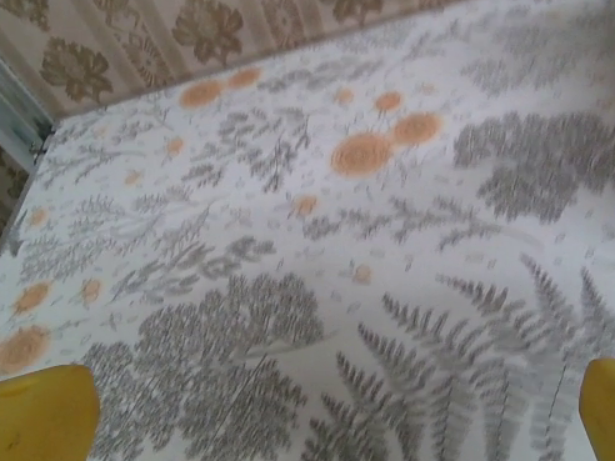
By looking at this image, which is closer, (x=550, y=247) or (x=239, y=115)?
(x=550, y=247)

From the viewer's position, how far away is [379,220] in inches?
11.10

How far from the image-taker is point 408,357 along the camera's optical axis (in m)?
0.227

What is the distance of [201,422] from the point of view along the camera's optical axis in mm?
238

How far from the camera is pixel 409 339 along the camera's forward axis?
0.233 metres

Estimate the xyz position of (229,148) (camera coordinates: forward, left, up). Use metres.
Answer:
(0.367, 0.058, 0.062)

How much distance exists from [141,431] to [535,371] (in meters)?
0.186

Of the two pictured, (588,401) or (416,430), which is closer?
(588,401)

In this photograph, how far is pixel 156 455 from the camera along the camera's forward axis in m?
0.235

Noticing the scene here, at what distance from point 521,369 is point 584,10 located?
0.953 feet

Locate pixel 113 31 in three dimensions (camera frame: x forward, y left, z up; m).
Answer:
(0.453, 0.182, 0.187)

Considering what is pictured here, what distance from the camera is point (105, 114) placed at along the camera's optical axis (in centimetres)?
45.3

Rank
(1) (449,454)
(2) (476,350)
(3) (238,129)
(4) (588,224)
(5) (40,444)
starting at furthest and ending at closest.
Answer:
(3) (238,129)
(4) (588,224)
(2) (476,350)
(1) (449,454)
(5) (40,444)

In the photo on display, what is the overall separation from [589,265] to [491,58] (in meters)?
0.185

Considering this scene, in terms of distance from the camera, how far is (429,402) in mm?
212

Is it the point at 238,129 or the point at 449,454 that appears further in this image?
the point at 238,129

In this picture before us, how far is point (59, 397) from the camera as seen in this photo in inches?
3.39

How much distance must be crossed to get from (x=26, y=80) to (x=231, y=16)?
21.9cm

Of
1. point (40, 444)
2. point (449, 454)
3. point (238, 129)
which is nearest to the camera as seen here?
point (40, 444)

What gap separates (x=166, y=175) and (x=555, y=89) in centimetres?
27.9

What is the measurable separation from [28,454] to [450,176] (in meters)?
0.254

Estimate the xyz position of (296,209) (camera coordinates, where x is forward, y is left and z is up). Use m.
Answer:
(0.307, 0.006, 0.014)

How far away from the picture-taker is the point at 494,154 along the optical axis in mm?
288
